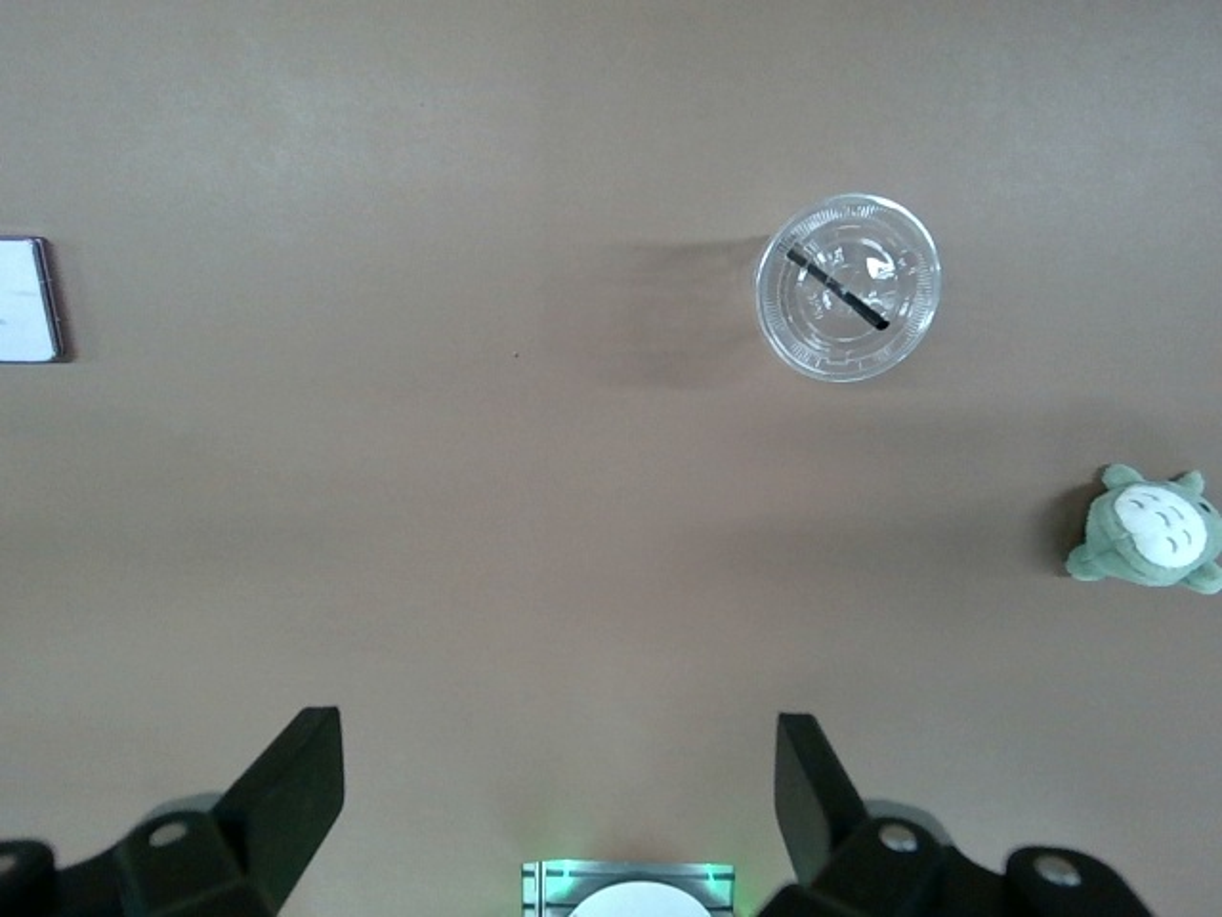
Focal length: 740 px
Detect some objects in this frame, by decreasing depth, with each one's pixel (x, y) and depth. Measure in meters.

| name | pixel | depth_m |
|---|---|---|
| smartphone | [29, 323] | 0.517 |
| green plush toy | [1150, 533] | 0.517 |
| clear glass bowl | [850, 285] | 0.393 |

